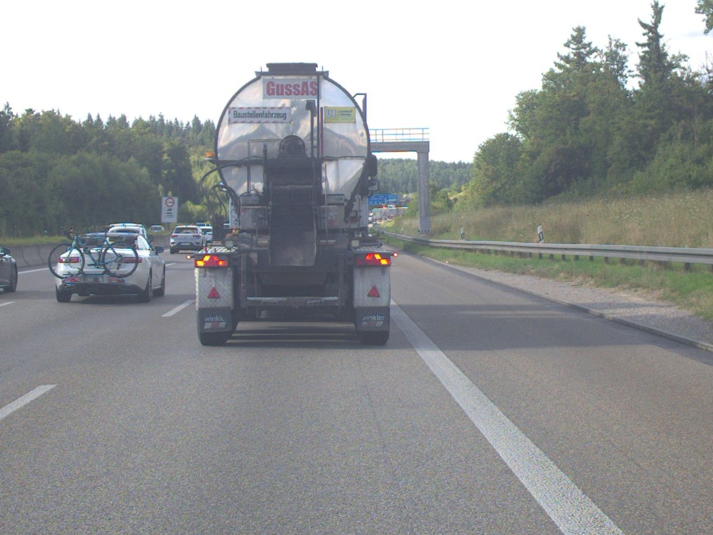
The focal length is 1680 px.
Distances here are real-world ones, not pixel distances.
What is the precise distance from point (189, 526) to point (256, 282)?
16096 mm

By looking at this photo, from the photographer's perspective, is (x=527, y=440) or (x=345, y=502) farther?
(x=527, y=440)

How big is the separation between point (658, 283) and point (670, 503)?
86.8ft

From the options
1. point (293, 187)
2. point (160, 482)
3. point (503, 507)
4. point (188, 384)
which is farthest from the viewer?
point (293, 187)

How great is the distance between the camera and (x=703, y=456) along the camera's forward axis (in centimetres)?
1126

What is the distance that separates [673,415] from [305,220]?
822cm

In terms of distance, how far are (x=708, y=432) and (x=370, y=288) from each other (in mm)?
8430

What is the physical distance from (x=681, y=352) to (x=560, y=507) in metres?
11.2

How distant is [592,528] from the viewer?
8551 mm

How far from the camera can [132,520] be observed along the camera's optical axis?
28.6 feet

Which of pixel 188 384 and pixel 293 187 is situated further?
pixel 293 187

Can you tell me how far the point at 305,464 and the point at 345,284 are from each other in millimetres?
9933

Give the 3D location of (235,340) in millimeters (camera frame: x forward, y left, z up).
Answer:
(20710, 1486, -898)

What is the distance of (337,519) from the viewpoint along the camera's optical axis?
8805 mm

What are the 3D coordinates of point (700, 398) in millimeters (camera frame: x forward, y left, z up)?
(14854, -3036, -1143)

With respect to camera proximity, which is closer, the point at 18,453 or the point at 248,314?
the point at 18,453

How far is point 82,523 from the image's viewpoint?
8.65m

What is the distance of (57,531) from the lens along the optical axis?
27.8ft

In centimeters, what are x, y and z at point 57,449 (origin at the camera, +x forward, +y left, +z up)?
(1146, 205, -124)

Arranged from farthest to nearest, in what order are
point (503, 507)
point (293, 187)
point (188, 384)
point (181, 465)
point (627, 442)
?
point (293, 187)
point (188, 384)
point (627, 442)
point (181, 465)
point (503, 507)

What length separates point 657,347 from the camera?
20.9 m

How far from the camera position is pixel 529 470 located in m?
10.6

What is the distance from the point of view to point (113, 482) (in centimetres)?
998
